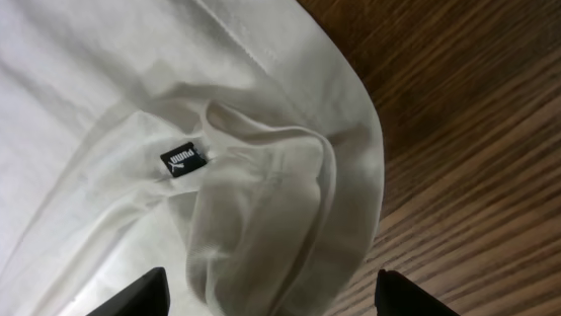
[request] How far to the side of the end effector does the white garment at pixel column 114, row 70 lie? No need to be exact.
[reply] Left 8 centimetres.
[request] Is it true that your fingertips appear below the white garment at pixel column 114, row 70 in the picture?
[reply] Yes.
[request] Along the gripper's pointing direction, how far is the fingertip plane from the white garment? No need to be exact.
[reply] 9 centimetres.
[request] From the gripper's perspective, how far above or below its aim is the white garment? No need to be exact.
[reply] Up 5 centimetres.
